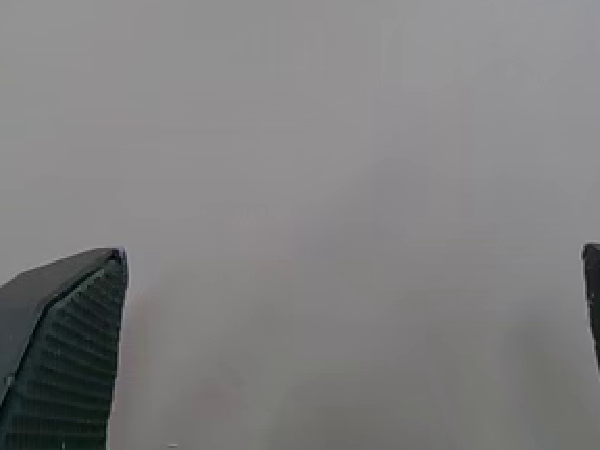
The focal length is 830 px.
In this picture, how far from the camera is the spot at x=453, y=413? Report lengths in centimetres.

11.7

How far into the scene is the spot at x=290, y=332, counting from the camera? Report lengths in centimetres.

12.6

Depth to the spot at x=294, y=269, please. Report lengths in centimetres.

13.3

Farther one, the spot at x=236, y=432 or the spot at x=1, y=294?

spot at x=236, y=432

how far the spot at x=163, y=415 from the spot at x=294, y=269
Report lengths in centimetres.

3.1

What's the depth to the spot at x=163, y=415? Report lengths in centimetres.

11.7

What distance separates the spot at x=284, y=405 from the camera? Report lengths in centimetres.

11.9

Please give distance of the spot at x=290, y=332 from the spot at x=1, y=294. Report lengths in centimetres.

5.3

